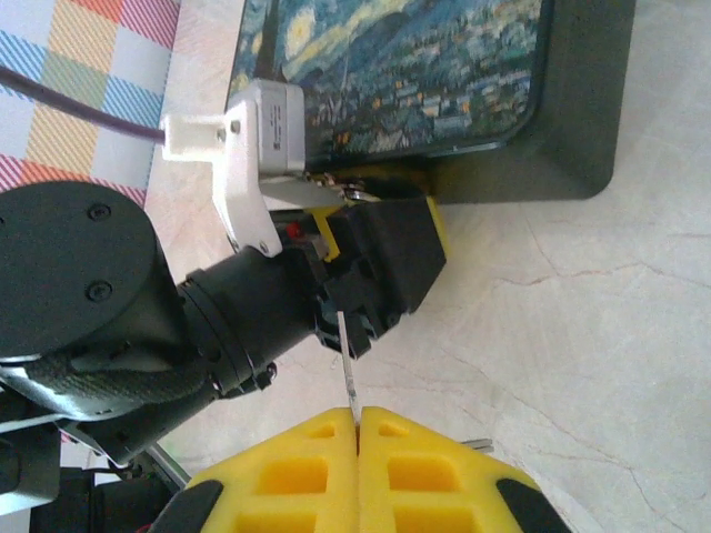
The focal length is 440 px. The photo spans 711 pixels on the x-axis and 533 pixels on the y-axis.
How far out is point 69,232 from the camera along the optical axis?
0.120m

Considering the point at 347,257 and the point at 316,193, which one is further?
the point at 316,193

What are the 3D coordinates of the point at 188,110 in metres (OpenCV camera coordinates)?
(-0.234, -0.228, 0.628)

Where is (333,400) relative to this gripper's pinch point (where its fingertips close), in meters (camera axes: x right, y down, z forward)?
(-0.013, 0.061, 0.223)

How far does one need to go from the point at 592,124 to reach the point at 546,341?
3.98 inches

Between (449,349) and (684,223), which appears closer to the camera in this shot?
(684,223)

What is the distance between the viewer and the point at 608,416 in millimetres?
188

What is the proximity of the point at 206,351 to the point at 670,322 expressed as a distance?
19.0 cm

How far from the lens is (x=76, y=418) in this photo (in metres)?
0.136

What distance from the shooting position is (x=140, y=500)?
0.465 meters

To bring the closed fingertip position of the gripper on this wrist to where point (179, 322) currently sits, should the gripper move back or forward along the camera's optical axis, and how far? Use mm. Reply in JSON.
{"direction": "forward", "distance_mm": 48}

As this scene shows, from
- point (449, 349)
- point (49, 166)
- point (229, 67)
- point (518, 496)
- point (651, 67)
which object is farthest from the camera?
point (49, 166)

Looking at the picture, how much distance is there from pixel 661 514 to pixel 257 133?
0.743 feet

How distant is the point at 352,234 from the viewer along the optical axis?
0.198m

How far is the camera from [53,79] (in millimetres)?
668

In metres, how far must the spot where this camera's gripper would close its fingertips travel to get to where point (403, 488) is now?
0.023

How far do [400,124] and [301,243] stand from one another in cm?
6.6

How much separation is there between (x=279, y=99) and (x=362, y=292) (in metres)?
0.096

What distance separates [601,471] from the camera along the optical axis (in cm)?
18.7

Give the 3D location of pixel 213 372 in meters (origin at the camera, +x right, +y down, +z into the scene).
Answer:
(-0.056, 0.043, 0.179)

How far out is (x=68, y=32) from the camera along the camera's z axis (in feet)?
2.222

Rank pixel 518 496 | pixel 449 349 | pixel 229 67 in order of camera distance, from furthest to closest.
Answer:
pixel 229 67
pixel 449 349
pixel 518 496

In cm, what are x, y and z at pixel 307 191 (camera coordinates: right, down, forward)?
(-2.4, -4.3, 24.8)

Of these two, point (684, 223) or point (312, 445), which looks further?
point (684, 223)

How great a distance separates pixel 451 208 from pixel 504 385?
10.7 cm

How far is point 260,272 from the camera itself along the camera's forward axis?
19.7cm

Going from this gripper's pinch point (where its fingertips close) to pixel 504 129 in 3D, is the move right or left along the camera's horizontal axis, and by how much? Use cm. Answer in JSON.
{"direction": "right", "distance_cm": 5.1}
